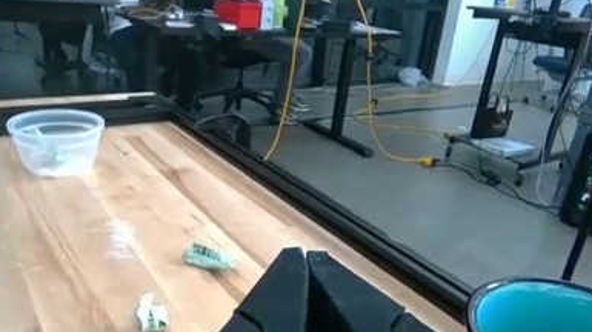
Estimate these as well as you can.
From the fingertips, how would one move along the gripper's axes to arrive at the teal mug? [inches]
5.2 right, then 3.9 down, then 4.4 forward
